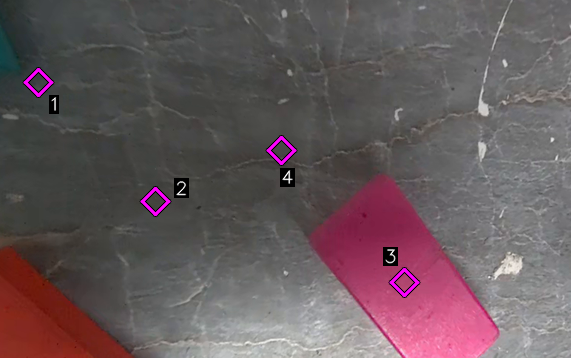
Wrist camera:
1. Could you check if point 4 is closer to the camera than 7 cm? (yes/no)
No
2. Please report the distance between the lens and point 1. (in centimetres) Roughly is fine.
15
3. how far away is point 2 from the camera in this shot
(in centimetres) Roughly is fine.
15
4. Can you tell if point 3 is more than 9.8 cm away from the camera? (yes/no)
Yes
